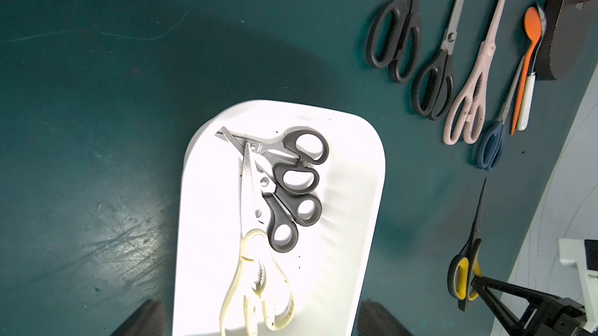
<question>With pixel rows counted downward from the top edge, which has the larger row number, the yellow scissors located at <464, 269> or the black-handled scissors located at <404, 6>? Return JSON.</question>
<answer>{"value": "the yellow scissors"}</answer>
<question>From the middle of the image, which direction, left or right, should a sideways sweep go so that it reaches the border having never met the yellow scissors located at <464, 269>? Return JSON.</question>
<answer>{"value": "left"}</answer>
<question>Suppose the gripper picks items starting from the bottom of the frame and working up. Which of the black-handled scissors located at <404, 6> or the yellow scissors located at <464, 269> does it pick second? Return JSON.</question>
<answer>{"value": "the black-handled scissors"}</answer>
